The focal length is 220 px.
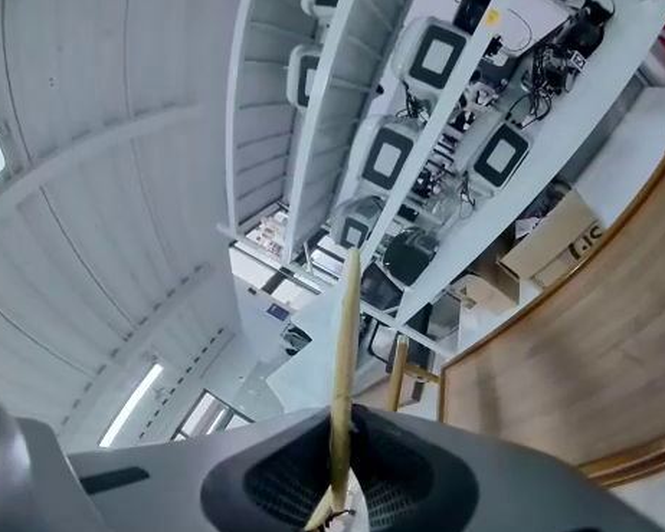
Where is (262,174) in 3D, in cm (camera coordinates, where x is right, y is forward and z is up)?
(-46.0, 140.7, 61.2)

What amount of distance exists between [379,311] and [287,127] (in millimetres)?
1329

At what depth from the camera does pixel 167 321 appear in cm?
218.0

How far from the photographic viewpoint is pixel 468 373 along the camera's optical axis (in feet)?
1.270

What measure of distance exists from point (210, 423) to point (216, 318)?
1930 millimetres

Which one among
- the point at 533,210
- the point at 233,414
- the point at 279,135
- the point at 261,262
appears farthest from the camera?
the point at 261,262

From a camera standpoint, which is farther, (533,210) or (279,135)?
(279,135)

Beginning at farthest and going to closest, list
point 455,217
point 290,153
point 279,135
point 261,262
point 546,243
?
point 261,262, point 290,153, point 279,135, point 455,217, point 546,243

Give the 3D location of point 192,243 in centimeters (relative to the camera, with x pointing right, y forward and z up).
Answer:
(-164.1, 237.2, 30.4)

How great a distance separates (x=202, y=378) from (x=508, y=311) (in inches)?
176.26

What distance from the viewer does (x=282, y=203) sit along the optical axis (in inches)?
71.75

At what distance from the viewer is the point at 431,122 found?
0.619 metres

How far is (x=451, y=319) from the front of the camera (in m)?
1.730

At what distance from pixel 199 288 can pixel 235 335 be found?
1845 millimetres

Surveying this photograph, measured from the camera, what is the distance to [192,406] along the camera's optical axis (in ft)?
9.732

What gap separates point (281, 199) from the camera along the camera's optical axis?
5.907 feet

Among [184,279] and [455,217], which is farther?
[184,279]

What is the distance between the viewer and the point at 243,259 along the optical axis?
224.03 inches

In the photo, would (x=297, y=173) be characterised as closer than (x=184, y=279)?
Yes

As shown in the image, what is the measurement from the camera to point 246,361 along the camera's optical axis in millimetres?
3720

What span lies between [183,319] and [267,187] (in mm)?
2411

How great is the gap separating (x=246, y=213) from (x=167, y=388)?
3.505 m

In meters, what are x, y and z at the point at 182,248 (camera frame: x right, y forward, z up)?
(-1.698, 2.254, 0.251)
